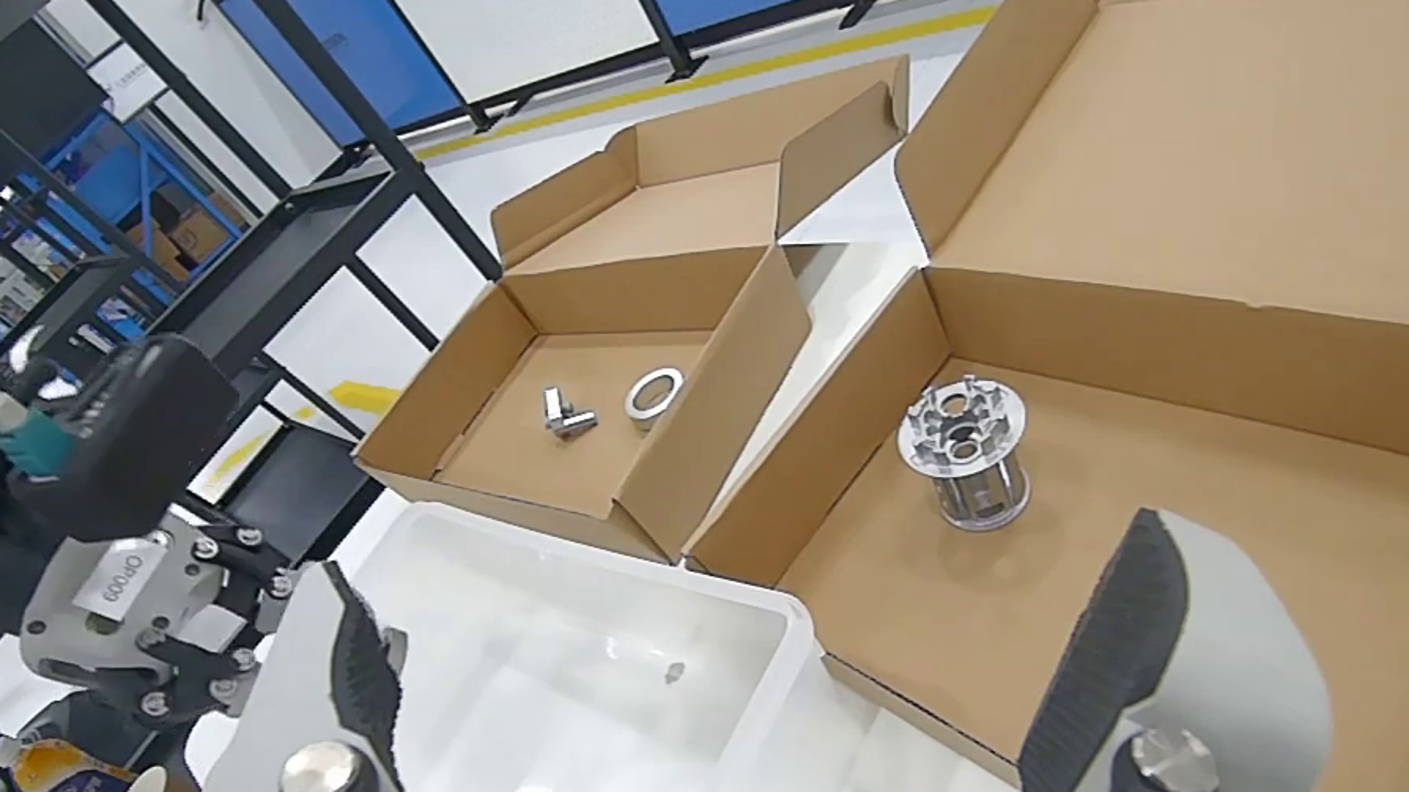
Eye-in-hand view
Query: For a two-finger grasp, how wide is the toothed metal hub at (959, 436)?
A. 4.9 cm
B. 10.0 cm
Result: A.
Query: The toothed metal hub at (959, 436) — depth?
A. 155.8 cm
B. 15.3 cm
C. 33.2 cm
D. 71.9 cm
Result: C.
